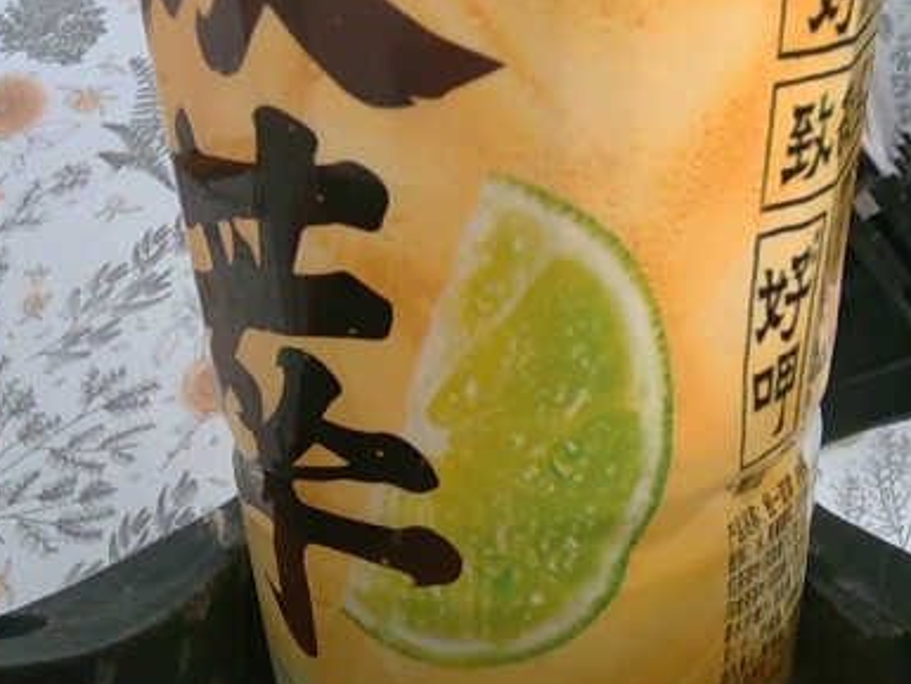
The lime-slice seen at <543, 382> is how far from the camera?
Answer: It's 0.072 m away.
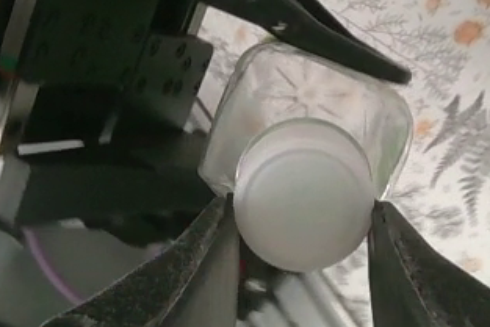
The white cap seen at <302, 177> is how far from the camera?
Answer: It's 0.141 m away.
